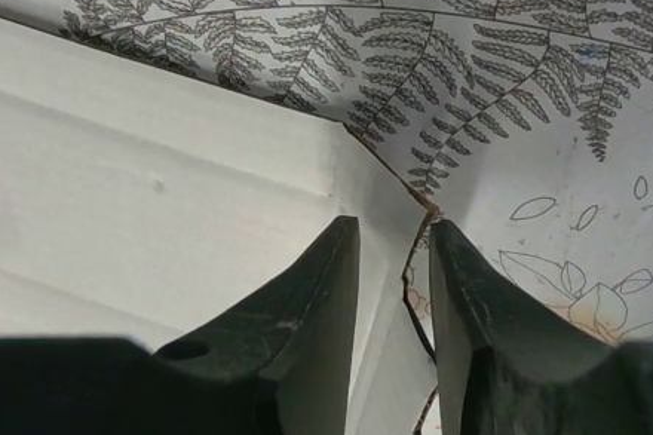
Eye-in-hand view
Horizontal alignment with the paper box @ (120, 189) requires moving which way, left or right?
left
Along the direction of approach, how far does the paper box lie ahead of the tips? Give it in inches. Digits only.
1.1
